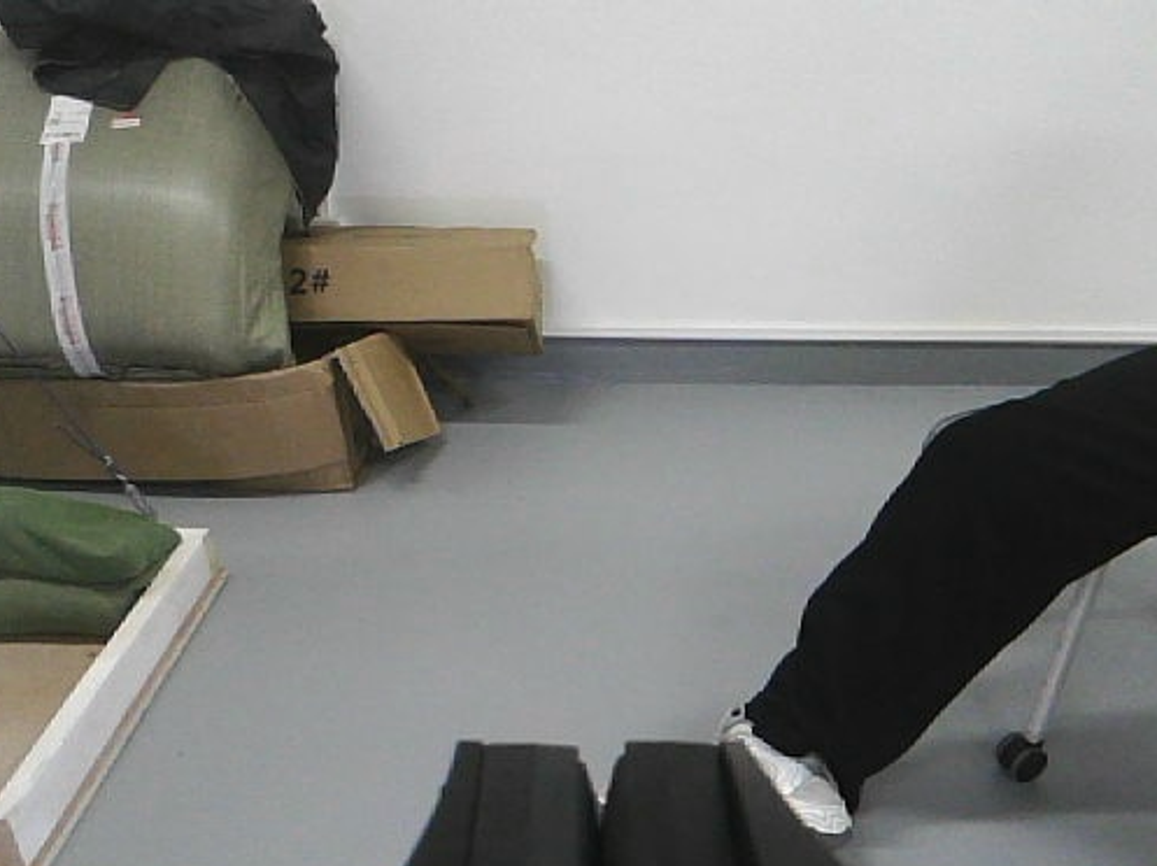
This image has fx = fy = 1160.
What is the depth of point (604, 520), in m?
2.03
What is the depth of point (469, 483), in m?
2.15
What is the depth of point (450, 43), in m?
2.23
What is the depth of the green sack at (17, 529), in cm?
174.0
